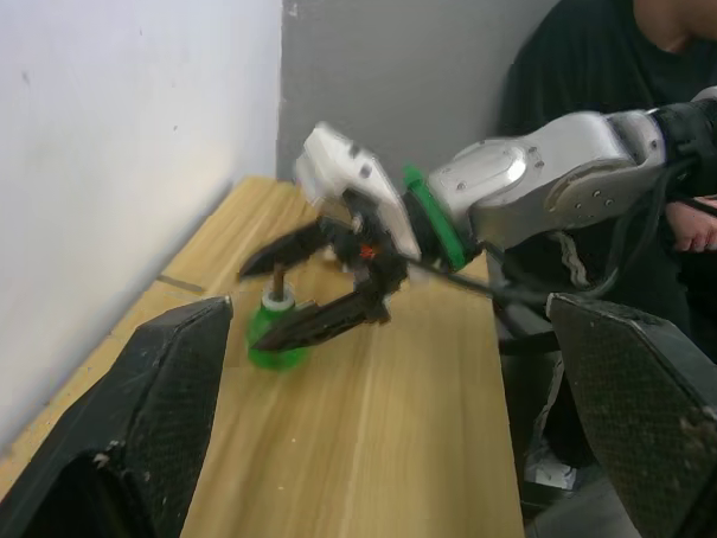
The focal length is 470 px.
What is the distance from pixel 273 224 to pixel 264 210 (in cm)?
3.0

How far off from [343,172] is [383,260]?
0.171 ft

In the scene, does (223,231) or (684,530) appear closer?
(684,530)

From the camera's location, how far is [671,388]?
6.8 cm

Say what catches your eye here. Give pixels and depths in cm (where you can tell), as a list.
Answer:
- bottle (279, 358): 32.6 cm
- person (590, 58)

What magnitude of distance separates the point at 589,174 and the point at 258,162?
50.2 centimetres

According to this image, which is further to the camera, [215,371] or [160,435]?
[215,371]

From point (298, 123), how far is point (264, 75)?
95mm

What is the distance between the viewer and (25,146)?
245mm

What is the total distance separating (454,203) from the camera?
275mm

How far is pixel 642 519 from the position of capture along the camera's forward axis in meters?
0.071

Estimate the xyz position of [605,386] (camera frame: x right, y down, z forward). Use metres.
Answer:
(0.043, 0.021, 0.083)

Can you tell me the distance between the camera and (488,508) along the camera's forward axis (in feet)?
0.856

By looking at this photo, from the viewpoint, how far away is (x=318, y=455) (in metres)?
0.273

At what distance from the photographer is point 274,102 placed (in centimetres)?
71.6

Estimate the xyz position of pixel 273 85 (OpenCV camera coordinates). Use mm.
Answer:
(-129, -276, 706)

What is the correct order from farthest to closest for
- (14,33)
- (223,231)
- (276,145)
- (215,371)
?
(276,145) > (223,231) > (14,33) > (215,371)

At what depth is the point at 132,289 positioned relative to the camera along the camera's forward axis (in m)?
0.368
